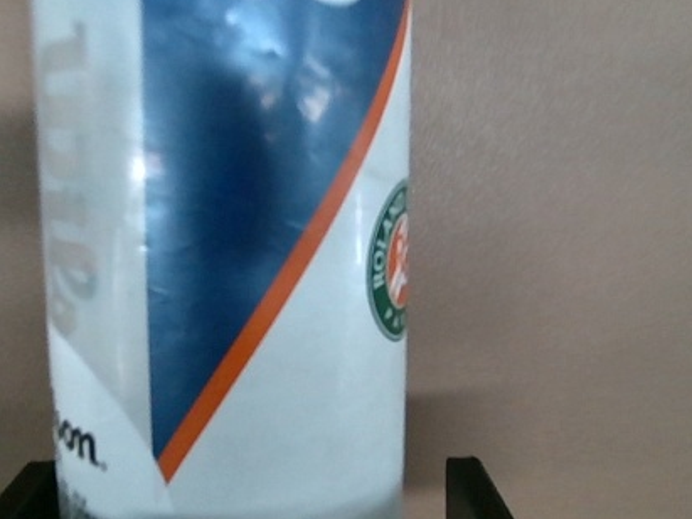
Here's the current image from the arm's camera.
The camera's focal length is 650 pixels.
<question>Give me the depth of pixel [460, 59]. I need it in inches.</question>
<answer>7in.</answer>
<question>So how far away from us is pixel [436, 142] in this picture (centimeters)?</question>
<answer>17cm.</answer>
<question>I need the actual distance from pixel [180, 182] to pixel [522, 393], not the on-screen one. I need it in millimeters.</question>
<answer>123mm.</answer>
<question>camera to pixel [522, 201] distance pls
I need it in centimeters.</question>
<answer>17cm.</answer>
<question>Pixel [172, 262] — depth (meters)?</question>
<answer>0.10m.</answer>
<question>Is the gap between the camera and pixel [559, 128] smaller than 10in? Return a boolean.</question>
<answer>True</answer>
